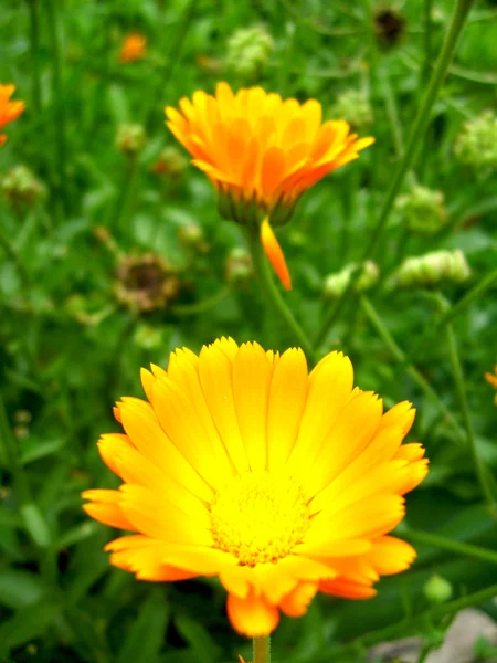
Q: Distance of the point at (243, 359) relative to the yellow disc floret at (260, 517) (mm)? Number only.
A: 29
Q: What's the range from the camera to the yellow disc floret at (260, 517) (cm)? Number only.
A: 22.5
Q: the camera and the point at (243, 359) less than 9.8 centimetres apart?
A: Nope.
